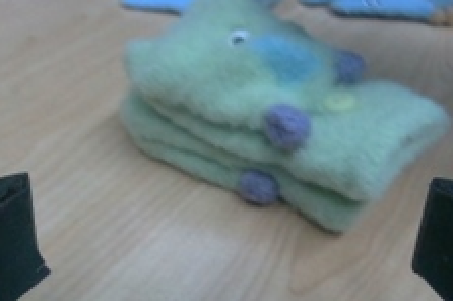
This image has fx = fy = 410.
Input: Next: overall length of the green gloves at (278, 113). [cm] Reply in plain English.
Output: The estimated length of the green gloves at (278, 113) is 10.8 cm.
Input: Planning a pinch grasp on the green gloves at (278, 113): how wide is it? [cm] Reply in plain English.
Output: To grasp the green gloves at (278, 113), the gripper must open about 6.4 cm.
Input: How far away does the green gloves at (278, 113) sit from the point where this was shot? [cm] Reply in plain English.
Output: The green gloves at (278, 113) is at a depth of 14.0 cm.
